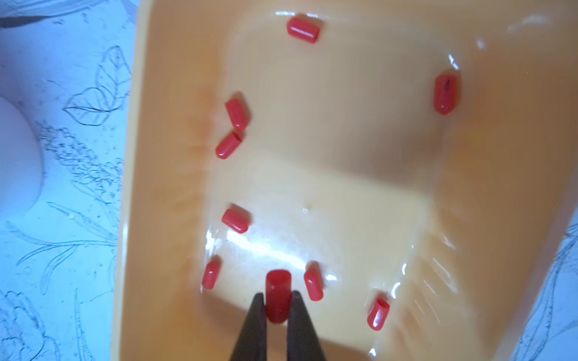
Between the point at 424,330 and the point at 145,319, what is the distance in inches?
6.19

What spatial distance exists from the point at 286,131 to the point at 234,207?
0.060 meters

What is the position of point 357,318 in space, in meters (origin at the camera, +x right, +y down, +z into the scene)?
(0.045, 0.085, 0.177)

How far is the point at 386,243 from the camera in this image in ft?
0.538

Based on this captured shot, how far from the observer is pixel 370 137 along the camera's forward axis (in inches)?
5.99

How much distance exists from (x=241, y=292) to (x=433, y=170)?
0.483 feet

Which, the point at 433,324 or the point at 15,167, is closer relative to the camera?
the point at 433,324

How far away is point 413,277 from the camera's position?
164mm

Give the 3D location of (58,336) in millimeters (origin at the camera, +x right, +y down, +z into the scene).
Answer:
(-211, 132, 227)

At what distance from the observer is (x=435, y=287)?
0.481 feet

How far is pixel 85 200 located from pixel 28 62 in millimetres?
106

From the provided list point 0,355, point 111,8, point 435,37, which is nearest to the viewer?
point 435,37

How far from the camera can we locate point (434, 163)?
14.9 centimetres

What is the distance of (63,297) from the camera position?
21.6cm

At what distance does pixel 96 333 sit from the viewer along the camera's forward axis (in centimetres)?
21.9

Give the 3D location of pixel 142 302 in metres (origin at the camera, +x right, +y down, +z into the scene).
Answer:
(-0.083, 0.064, 0.142)

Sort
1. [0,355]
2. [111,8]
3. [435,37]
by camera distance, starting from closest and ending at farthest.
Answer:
[435,37], [111,8], [0,355]

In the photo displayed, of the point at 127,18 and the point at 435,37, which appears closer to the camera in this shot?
the point at 435,37

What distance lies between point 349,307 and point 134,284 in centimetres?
13.2

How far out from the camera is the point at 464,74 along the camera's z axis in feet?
0.449

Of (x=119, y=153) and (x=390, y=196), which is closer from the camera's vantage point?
(x=390, y=196)

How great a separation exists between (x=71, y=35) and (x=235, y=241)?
0.592 ft

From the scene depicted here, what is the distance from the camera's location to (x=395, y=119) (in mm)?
148
